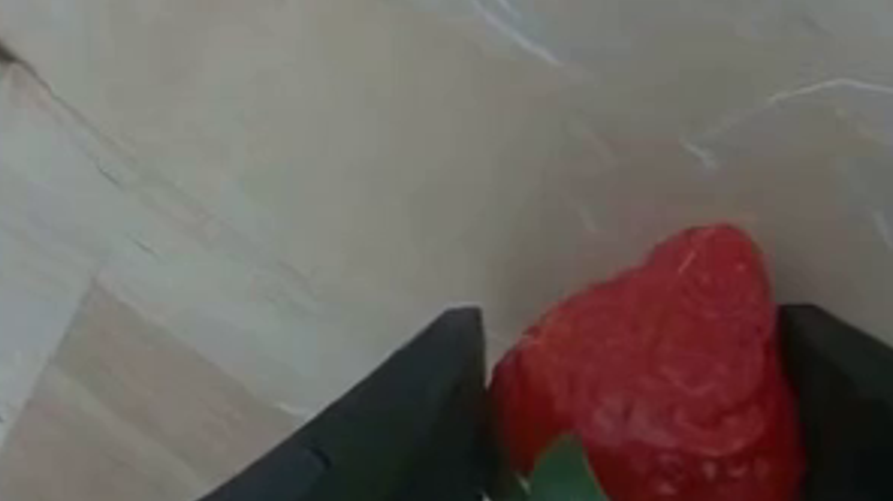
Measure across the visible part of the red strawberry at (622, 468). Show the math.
Physical size ≈ 2.9 cm
Edge pixels: (497, 471), (802, 466)
Size in pixels = √((802 − 497)² + (471 − 466)²) = 305 px
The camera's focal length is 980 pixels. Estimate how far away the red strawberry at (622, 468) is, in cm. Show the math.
Distance from the camera = focal length × physical size ÷ size in pixels = 980 × 2.9 ÷ 305 = 9.3 cm
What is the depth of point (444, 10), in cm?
11.1
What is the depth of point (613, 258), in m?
0.112
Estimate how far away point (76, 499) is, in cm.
13.0
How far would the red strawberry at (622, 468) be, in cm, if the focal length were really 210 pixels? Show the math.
Distance from the camera = focal length × physical size ÷ size in pixels = 210 × 2.9 ÷ 305 = 2.0 cm
